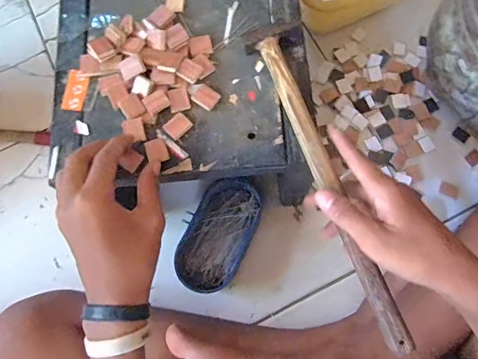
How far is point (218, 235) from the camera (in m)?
0.555
